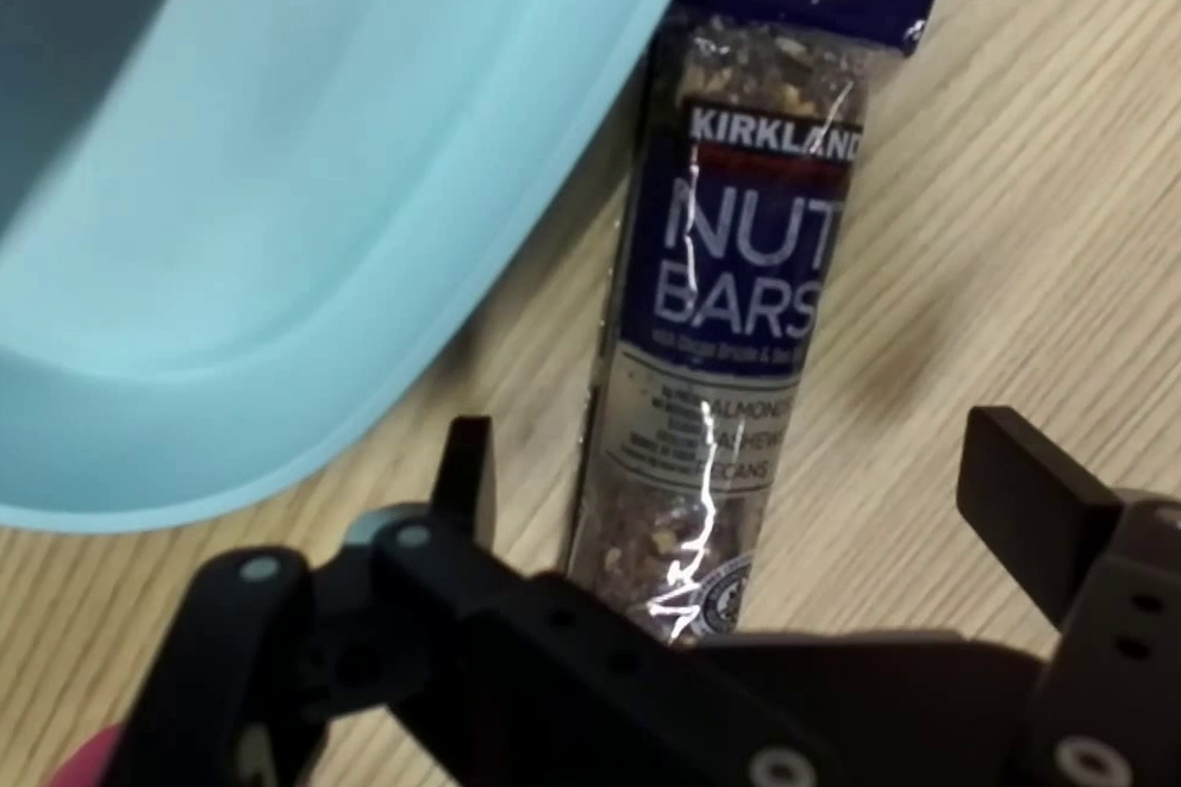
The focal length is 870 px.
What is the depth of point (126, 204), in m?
0.154
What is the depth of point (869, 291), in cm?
17.1
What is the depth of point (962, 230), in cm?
16.8
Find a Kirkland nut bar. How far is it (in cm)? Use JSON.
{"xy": [803, 2], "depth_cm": 14.1}
